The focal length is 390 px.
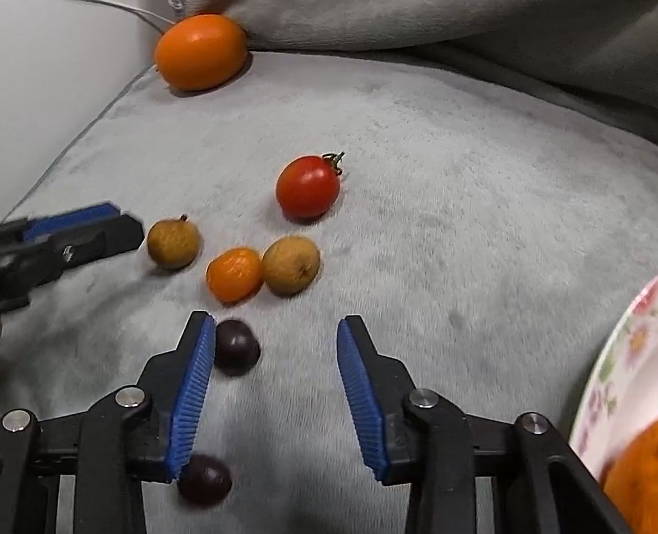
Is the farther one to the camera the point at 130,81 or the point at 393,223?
the point at 130,81

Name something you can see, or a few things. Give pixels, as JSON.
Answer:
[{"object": "plate", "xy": [643, 320]}]

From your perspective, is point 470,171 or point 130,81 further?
point 130,81

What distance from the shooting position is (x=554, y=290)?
0.514 ft

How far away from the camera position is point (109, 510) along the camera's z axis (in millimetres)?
45

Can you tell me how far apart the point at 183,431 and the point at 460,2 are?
0.823 feet

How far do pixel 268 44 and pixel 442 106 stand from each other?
161mm

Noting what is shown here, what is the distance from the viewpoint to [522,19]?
177mm

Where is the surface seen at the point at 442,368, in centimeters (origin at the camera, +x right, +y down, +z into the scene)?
(4.8, 4.2, 15.2)

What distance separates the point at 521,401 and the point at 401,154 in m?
0.144

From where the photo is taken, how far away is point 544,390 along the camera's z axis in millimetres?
138

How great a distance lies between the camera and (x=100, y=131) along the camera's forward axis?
0.934 feet

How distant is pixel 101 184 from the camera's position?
9.66 inches

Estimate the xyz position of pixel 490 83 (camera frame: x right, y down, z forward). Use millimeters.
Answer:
(115, -120, 227)

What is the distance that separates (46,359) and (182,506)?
12.2 cm

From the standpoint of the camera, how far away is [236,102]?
262 mm

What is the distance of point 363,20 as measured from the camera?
0.759ft

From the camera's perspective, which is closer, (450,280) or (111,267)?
(450,280)
